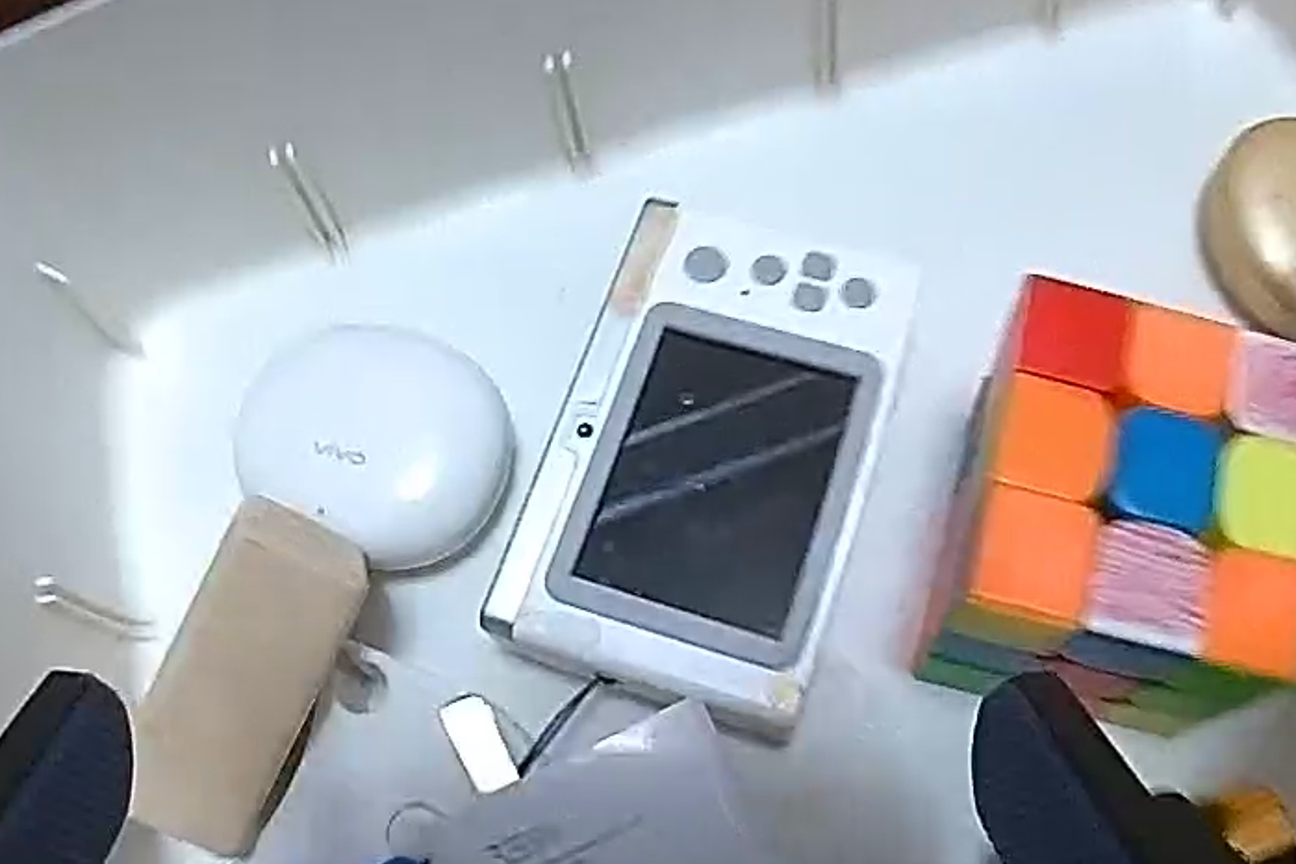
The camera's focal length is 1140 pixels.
**If you widened the canvas to add room next to the colour cube near (1150,507) on the side away from the beige block near (251,692), which edge would you extend, left or right?**
right

**Is it untrue that the colour cube near (1150,507) is not right of the beige block near (251,692)?**
yes

